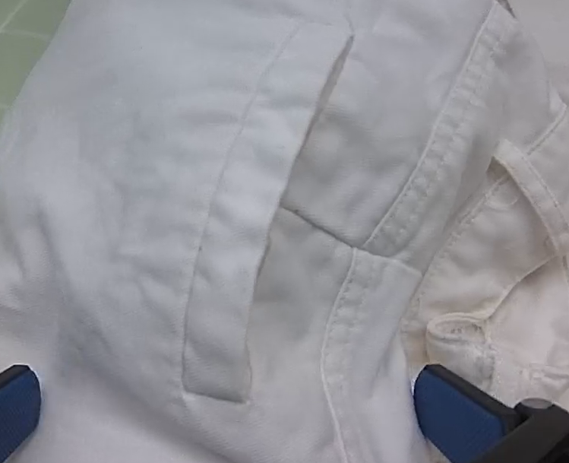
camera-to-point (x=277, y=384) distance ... 13.6 centimeters
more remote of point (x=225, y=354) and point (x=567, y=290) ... Point (x=567, y=290)
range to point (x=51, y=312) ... 15.1 centimeters
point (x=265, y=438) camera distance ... 13.2 centimeters
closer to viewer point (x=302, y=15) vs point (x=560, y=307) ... Point (x=302, y=15)
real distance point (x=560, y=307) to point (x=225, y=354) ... 12.8 centimeters
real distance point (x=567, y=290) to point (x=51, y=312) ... 17.4 centimeters
